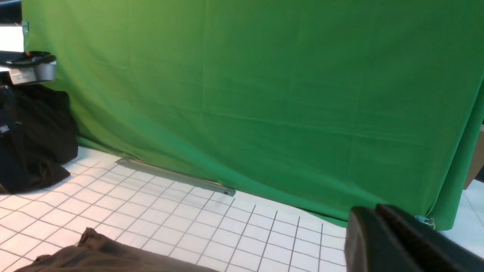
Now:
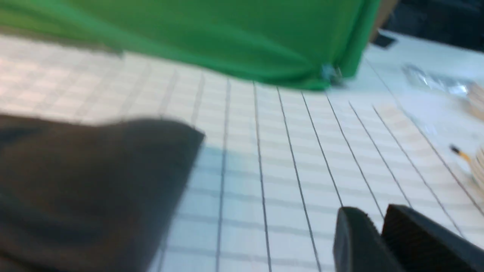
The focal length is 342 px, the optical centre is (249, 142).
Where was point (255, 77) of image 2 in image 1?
[347, 221]
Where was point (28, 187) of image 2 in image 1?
out of view
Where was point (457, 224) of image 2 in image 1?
out of view
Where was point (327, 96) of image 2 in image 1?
hidden
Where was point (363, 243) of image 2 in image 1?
on the gripper
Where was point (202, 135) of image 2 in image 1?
out of view
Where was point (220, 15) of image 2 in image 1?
[317, 168]
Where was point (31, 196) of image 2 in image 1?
out of view
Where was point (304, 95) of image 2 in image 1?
hidden
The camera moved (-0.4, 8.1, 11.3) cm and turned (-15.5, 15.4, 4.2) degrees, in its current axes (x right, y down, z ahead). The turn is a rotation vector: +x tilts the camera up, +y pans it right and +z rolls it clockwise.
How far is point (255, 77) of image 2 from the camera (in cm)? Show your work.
In image 1: (347, 221)
Lens distortion: small
With the camera's turn undone = (347, 221) rotated by (15.5, -15.4, -4.2) degrees = (253, 122)
Parallax in y = 122 - 77 = 45 px
Pixels from centre = 122 - 142 = -20 px
Depth = (focal length × move down - pixels from centre × move ahead) / parallax = (342 × 8.1 - (-20) × 11.3) / 45 = (2770.2 - (-226)) / 45 = 2996.2 / 45 = 66.6 cm
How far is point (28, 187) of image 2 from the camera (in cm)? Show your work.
In image 1: out of view, so can't triangulate
Depth ≈ 28.4 cm
